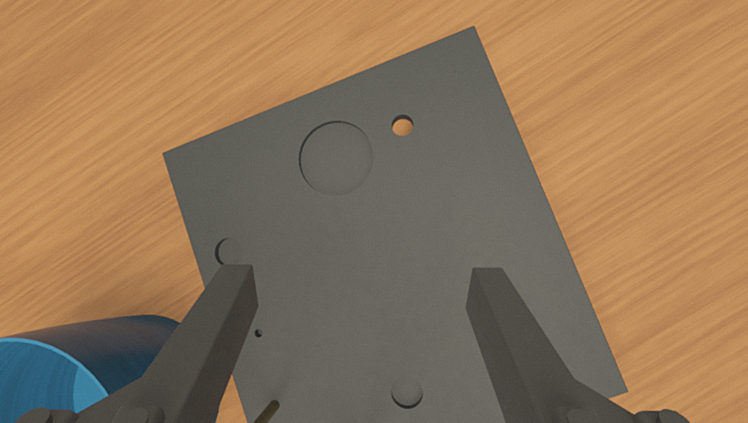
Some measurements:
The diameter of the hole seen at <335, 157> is 0.041 metres.
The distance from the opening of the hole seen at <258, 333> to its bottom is 0.005 metres.
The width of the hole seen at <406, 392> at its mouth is 0.016 metres.
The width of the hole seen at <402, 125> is 0.012 metres.
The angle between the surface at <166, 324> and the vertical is 8°.
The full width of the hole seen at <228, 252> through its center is 0.016 metres.
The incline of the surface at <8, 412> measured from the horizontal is 85°.
